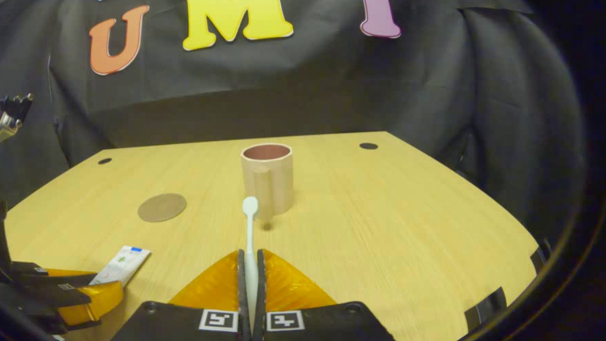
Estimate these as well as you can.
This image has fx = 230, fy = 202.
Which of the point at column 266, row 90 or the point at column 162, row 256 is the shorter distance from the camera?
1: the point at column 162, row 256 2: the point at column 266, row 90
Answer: 1
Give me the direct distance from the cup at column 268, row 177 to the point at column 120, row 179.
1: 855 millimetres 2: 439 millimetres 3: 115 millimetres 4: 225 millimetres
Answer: 2
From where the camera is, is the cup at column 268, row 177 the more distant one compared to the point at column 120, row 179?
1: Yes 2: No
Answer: 2
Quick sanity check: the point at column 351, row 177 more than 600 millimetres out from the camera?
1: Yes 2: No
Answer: 2
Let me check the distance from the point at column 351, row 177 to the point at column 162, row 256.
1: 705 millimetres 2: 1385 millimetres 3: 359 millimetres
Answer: 3
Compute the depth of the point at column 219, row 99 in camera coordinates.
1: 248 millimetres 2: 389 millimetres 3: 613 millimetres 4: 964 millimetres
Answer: 3
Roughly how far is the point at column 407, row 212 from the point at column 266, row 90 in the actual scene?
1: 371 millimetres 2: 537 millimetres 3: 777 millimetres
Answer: 2
